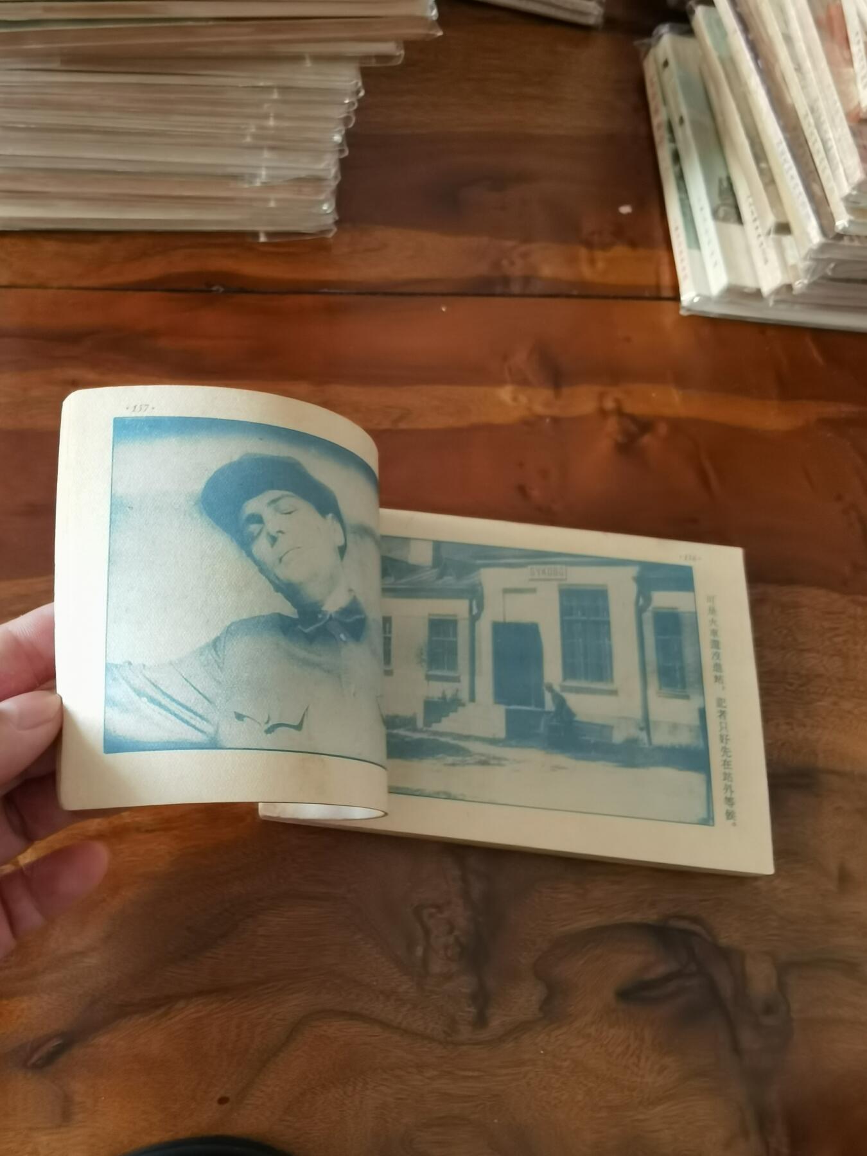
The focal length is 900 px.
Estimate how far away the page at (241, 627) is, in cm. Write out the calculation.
Endpoints: (212, 386), (212, 802)
Real size ≈ 9.8 cm
Size in pixels = 802 - 386 = 416 px
Distance = focal length * real size / size in pixels = 900 * 9.8 / 416 = 21.2 cm
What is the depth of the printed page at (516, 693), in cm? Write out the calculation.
Endpoints: (259, 805), (773, 865)
Real size ≈ 14.3 cm
Size in pixels = sqrt((773 - 259)^2 + (865 - 805)^2) = 517 px
Distance = focal length * real size / size in pixels = 900 * 14.3 / 517 = 24.9 cm
